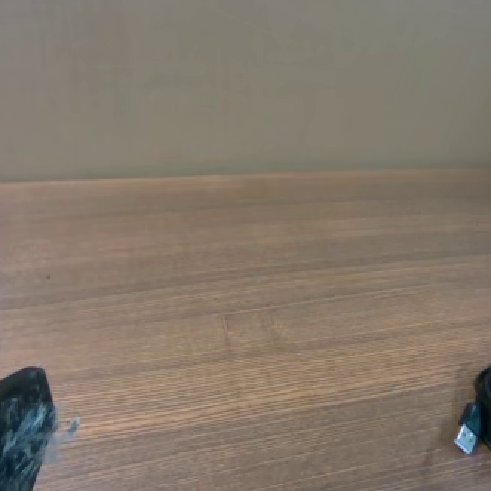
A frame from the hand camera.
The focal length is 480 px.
| the small plug at (470,423) lateral side vs the fingertips | right |
| forward distance from the fingertips along the gripper's pointing direction to the small plug at (470,423) | 152 mm |
| Image up/down needed from the gripper axis for the small plug at (470,423) | down |
